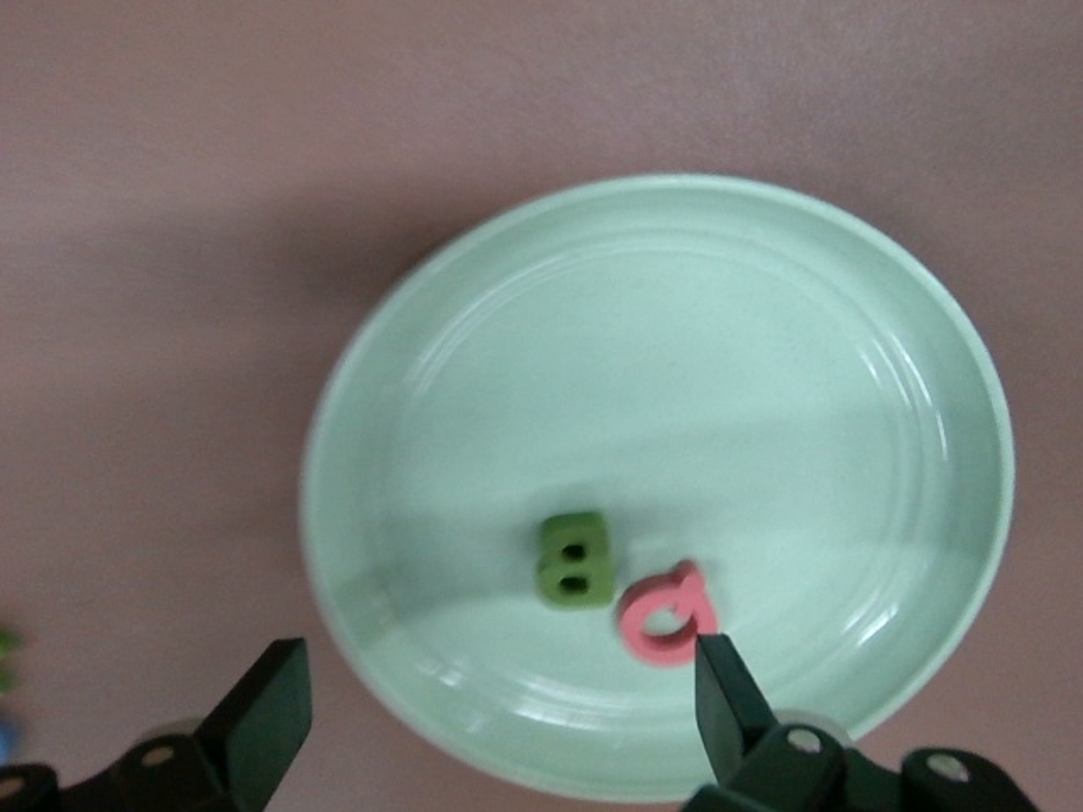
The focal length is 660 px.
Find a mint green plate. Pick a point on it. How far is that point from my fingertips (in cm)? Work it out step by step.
Where the fingertips would meet: pixel (502, 647), depth: about 16.4 cm
Mint green plate: pixel (508, 252), depth: about 17.1 cm
Ahead = object depth - fingertip depth = 17.1 - 16.4 = 0.7 cm
Right of the fingertips: about 0.1 cm
Down from the fingertips: about -10.1 cm
Total distance = sqrt(ahead^2 + right^2 + down^2) = sqrt(0.7^2 + 0.1^2 + (-10.1)^2) = 10.1 cm
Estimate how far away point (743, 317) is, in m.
0.186
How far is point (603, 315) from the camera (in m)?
0.187
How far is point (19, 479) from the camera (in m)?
0.214
